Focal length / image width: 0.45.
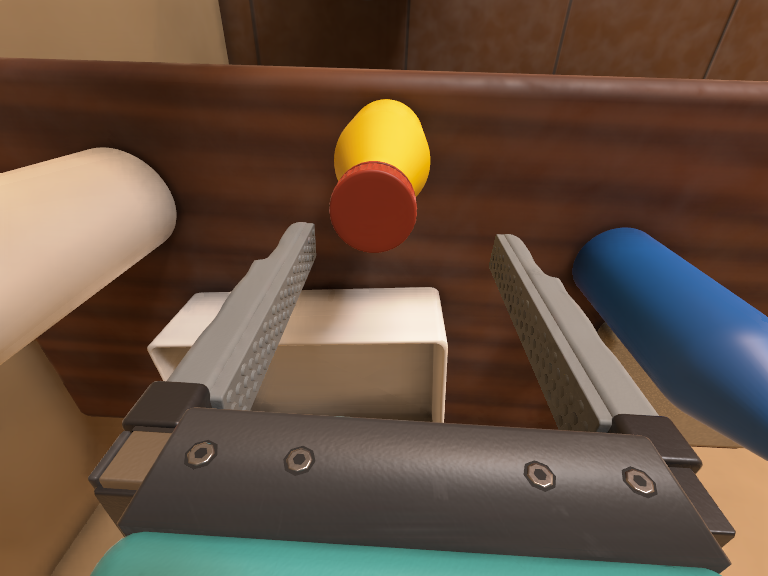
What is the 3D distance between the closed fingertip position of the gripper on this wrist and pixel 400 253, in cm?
15.8

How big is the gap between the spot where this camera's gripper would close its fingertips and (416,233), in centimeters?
15.1

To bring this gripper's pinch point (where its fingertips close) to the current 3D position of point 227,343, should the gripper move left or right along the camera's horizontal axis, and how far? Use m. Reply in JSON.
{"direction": "left", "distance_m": 0.049}

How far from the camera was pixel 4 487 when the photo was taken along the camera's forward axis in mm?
428

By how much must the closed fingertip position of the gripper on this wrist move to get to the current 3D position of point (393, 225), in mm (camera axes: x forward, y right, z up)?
(-26, -5, 5)

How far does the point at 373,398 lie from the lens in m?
0.417

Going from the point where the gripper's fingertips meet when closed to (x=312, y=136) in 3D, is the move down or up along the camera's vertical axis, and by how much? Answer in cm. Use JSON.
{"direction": "up", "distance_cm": 9.6}

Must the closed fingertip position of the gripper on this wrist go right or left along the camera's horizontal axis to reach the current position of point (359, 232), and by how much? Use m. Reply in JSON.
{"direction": "left", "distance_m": 0.019}

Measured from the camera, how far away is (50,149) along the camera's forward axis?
0.945 feet

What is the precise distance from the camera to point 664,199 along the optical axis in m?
0.290

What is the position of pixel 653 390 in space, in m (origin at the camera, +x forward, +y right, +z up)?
(0.365, 0.272, -0.104)

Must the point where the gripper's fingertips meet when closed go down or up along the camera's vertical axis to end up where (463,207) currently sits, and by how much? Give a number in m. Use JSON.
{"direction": "up", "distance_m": 0.047}

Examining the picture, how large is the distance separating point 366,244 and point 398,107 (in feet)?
0.397

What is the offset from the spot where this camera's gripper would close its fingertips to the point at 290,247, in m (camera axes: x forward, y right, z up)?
(-0.027, -0.045, -0.004)

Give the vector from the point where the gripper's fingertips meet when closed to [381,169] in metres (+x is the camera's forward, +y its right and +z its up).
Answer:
(-0.036, -0.010, 0.023)

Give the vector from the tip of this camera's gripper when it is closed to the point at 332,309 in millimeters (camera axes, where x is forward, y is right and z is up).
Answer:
(148, -54, -38)

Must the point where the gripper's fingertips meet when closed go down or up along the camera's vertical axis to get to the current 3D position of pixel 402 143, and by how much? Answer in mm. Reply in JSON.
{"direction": "up", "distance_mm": 50}

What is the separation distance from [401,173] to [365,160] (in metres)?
0.025

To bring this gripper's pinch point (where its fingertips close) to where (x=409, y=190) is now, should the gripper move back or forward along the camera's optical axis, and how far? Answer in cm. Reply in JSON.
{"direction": "back", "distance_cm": 3.3}
